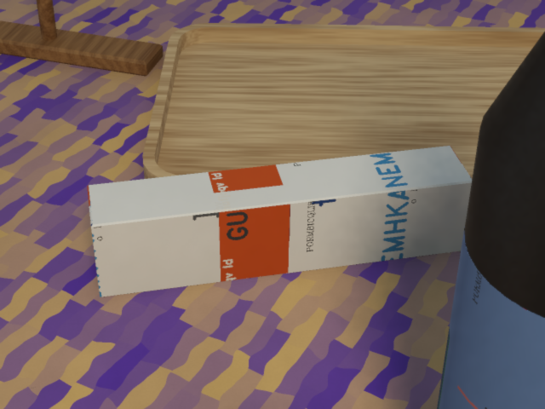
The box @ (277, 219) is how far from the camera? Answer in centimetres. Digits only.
49.5

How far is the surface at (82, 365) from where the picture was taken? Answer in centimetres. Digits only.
46.3

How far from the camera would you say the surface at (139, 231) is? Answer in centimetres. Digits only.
48.2

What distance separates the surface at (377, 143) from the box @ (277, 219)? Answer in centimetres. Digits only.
14.2

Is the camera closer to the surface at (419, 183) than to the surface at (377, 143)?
yep

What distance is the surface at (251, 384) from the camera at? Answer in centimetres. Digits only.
45.5

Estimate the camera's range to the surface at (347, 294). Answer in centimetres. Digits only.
50.5

